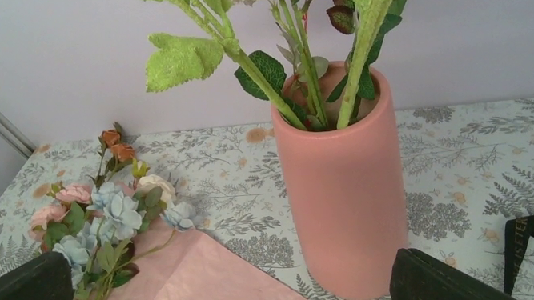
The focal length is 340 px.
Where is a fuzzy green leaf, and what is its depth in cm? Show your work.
Position in the image: (187, 58)
Edge pixels: (147, 61), (215, 68)
Size in the image = √((215 − 147)² + (68 − 61)²) = 68 px
Physical size ≈ 3.7 cm
Depth = focal length × physical size ÷ size in the image = 340 × 3.7 ÷ 68 = 18.5 cm
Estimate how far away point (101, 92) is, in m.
0.709
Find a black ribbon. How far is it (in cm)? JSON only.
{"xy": [524, 227], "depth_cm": 38.5}
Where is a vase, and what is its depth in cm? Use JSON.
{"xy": [340, 163], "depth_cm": 24.7}
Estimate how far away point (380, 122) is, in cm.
23.5
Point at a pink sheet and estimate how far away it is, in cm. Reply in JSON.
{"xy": [199, 291], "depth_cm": 48.0}
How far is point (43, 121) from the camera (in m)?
0.823
